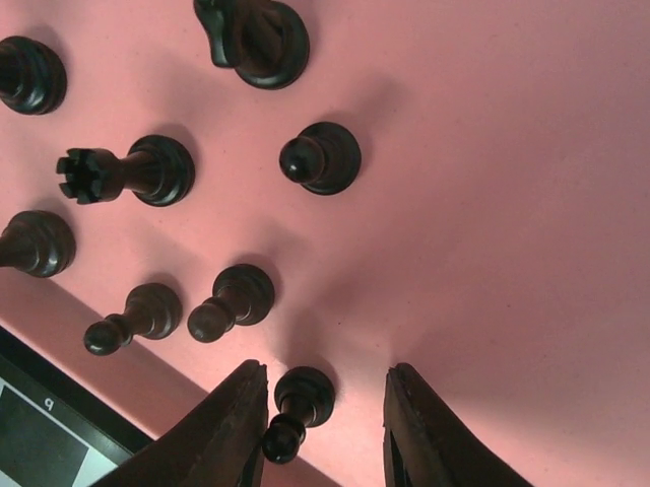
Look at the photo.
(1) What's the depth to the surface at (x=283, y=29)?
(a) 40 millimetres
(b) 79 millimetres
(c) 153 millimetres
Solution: b
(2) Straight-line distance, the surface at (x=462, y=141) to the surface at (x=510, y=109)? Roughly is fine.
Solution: 11 millimetres.
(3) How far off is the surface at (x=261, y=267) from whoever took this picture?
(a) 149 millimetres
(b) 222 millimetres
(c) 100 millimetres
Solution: c
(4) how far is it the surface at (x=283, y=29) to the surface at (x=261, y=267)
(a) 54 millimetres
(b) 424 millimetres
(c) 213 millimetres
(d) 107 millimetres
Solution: a
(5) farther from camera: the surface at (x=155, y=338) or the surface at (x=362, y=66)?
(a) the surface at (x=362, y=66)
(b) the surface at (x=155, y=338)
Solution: b
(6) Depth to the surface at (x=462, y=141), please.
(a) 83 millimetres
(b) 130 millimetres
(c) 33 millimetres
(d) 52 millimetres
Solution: a
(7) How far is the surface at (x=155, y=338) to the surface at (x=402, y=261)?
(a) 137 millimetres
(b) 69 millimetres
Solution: b
